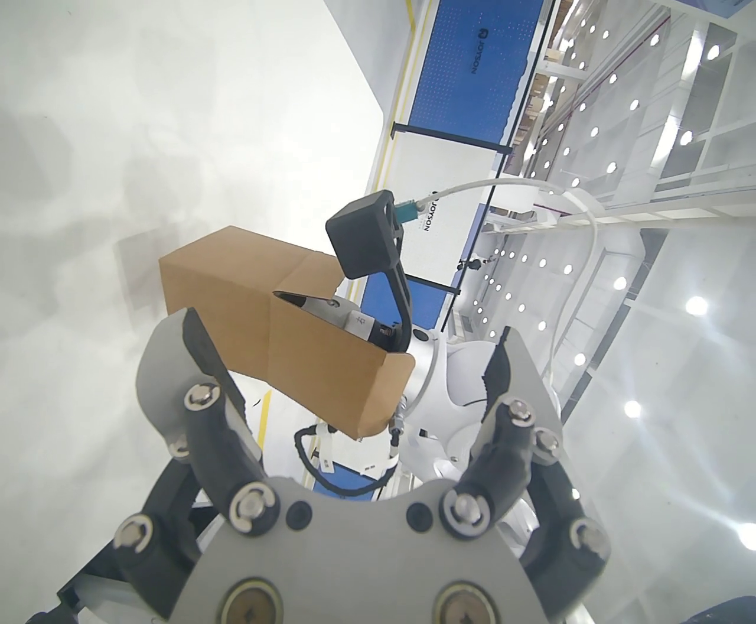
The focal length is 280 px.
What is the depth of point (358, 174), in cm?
61.9
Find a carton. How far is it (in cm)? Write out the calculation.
Pixel: (220, 278)
Endpoints: (173, 251), (404, 382)
Apparent size = sqrt((404 - 173)**2 + (382 - 251)**2) = 266 px
True size ~ 17.5 cm
Distance = focal length * true size / apparent size = 280 * 17.5 / 266 = 18.4 cm
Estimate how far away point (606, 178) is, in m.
4.59
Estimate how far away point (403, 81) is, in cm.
262.3
